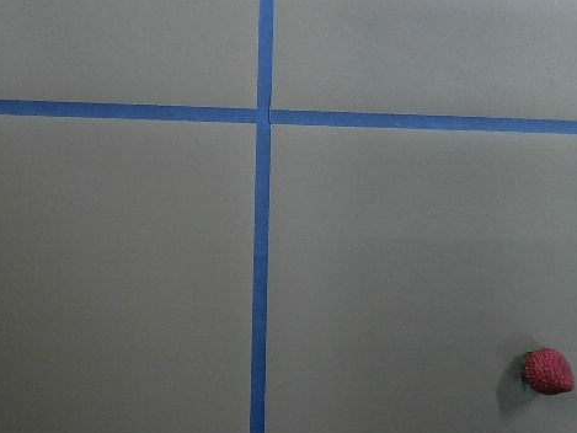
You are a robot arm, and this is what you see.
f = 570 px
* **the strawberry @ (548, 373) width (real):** 0.031 m
